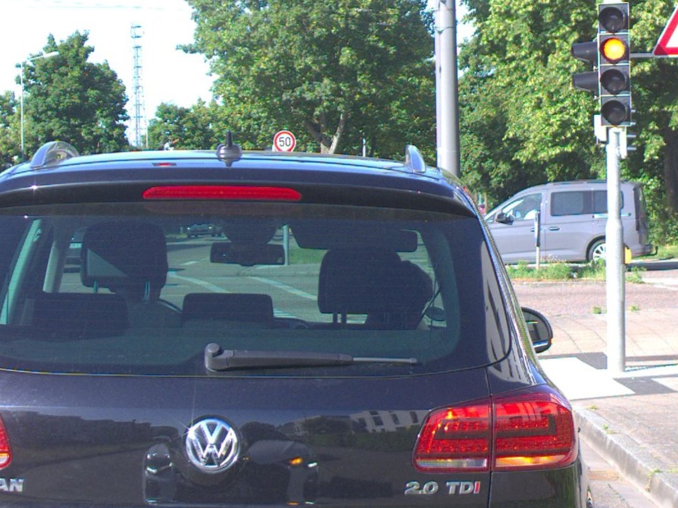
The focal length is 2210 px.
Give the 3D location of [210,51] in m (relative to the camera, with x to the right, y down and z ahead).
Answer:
(-4.06, -6.38, 69.98)

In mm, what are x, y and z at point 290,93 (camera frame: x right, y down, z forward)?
(-1497, -4914, 68156)

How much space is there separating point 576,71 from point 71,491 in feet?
149

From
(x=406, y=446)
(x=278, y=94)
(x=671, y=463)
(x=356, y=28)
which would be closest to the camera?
(x=406, y=446)

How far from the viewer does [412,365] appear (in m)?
4.77

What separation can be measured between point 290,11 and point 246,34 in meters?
1.94

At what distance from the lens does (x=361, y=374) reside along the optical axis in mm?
4830

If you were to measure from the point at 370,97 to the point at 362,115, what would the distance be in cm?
73

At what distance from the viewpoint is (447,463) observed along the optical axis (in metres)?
4.70

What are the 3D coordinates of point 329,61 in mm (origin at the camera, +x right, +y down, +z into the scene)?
(-294, -5829, 67394)

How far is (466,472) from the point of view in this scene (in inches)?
183

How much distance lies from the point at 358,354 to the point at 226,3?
66.0 meters

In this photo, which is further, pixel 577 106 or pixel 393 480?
pixel 577 106

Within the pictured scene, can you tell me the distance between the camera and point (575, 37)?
4910 centimetres

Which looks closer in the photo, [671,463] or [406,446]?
[406,446]

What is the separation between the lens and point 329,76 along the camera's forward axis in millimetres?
69080

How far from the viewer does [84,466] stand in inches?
183

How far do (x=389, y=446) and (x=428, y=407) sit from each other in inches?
6.7

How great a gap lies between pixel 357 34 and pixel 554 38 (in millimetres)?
17315

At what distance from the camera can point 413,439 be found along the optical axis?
4725 mm

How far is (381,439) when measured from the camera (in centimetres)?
467

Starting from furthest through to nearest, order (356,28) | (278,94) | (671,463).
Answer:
(278,94) > (356,28) > (671,463)

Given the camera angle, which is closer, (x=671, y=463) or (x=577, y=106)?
(x=671, y=463)
